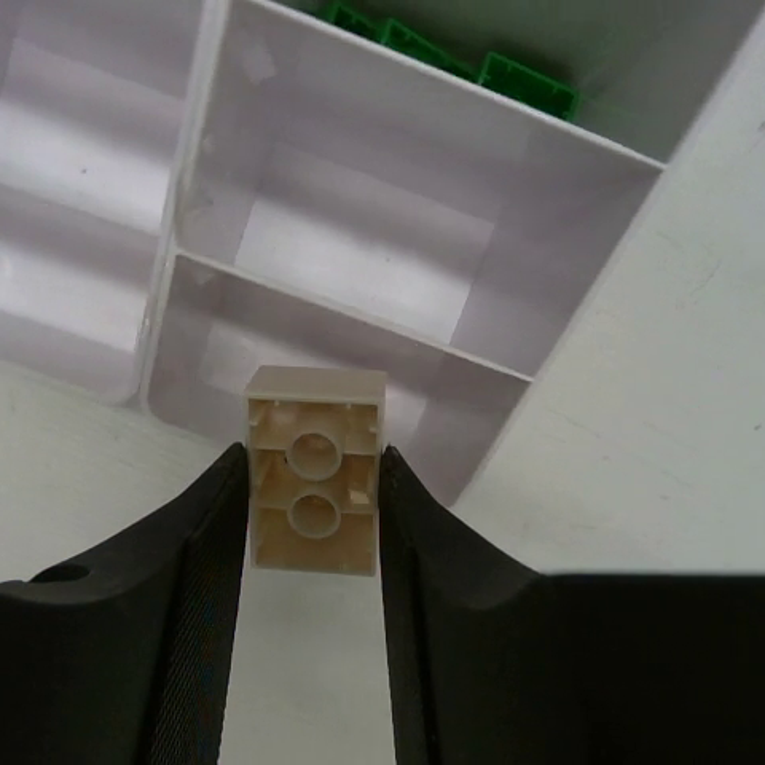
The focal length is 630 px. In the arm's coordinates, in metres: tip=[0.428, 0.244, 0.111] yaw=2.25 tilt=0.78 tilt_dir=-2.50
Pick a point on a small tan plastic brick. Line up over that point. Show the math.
Small tan plastic brick: pixel (314, 434)
Spot straight below the gripper: (315, 461)
Gap right in the picture ≈ 0.000 m
Gap up in the picture ≈ 0.008 m
Picture right, in the arm's axes = (cos(yaw), sin(yaw)) = (cos(2.25), sin(2.25)) = (-0.628, 0.778)
Picture up, in the arm's axes = (-sin(yaw), cos(yaw)) = (-0.778, -0.628)
Move = gap right × picture right + gap up × picture up = 0.000 × (-0.628, 0.778) + 0.008 × (-0.778, -0.628) = (-0.006, -0.005) m
Goal = tip + move = (0.428, 0.244) + (-0.006, -0.005) = (0.422, 0.239) m
Distance to move = √((-0.006)² + (-0.005)²) = 0.008 m
Lined up before the move (within 0.02 m)? 0.008 < 0.02, so yes
